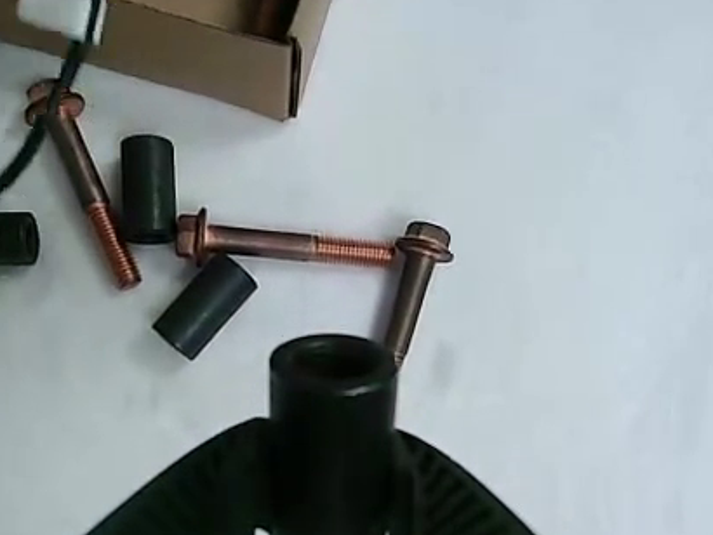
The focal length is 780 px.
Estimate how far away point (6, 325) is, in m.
0.260
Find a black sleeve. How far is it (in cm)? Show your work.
Position in the image: (331, 450)
Endpoints: (273, 462), (398, 465)
Apparent span = √((398 - 273)² + (465 - 462)²) = 125 px
Physical span ≈ 2.0 cm
Depth = focal length × physical span / apparent span = 780 × 2.0 / 125 = 12.5 cm
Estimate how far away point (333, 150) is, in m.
0.275
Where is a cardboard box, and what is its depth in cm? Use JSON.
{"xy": [113, 13], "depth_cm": 23.6}
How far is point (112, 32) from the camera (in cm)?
24.7
